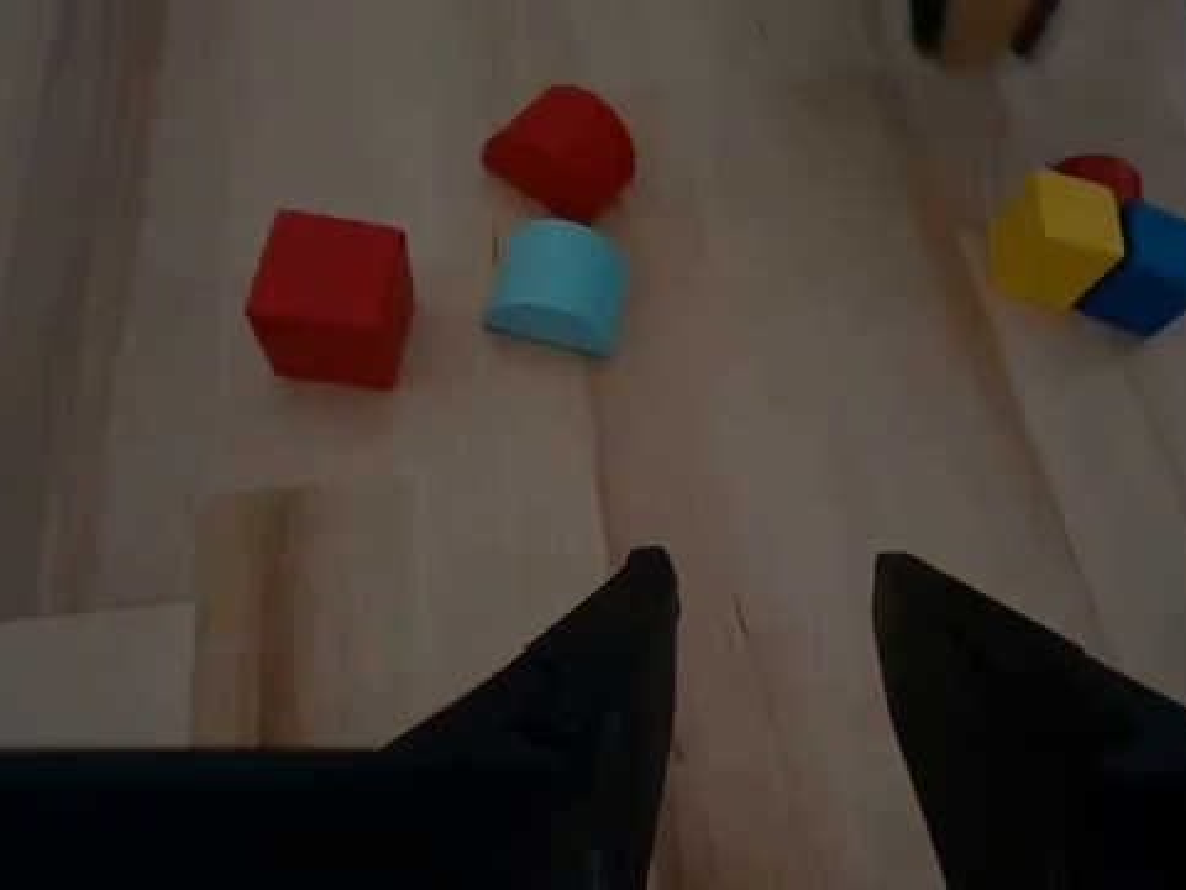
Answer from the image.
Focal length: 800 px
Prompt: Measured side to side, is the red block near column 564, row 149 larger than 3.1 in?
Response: no

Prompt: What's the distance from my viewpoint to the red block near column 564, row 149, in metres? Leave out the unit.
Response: 0.234

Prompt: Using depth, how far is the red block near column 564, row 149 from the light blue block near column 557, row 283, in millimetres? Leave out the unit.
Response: 47

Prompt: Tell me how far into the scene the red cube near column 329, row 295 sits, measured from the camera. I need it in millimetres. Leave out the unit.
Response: 184

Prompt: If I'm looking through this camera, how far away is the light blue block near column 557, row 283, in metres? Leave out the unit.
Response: 0.215

